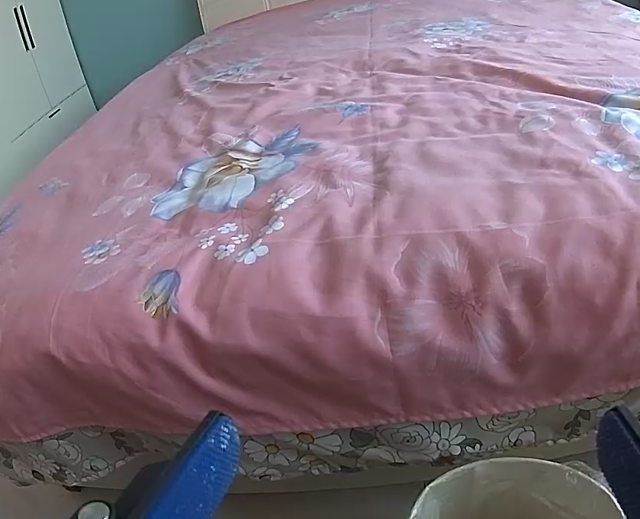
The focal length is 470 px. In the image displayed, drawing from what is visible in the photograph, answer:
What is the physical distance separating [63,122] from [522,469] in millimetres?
2680

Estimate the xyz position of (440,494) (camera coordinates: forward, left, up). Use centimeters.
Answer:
(47.5, -12.9, -27.0)

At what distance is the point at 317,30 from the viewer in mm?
1411

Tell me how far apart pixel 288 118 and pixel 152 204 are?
256 mm

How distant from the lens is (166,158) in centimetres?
73.2

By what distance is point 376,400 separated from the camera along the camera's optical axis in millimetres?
408

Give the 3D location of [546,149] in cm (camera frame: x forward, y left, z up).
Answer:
(46.0, -24.3, 12.5)

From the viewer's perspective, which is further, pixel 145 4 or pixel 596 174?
pixel 145 4

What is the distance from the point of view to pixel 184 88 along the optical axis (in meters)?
1.166

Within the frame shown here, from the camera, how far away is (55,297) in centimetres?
47.2

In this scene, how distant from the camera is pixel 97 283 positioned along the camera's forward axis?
0.461 meters

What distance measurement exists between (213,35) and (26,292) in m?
1.805

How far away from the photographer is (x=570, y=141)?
18.34 inches

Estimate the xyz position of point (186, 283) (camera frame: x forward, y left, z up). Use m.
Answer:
(0.430, 0.127, -0.021)

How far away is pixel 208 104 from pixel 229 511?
31.78 inches

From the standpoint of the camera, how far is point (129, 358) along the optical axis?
1.381 ft

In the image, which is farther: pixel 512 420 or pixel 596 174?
pixel 512 420

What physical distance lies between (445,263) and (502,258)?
48 millimetres

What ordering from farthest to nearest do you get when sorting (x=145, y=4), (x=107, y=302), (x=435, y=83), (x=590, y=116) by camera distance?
(x=145, y=4) > (x=435, y=83) > (x=590, y=116) > (x=107, y=302)

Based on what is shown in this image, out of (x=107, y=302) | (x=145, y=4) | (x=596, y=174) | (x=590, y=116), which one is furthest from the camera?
(x=145, y=4)

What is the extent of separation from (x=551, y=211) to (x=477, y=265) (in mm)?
90

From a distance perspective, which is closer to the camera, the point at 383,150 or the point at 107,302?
the point at 107,302

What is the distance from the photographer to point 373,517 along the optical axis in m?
0.715
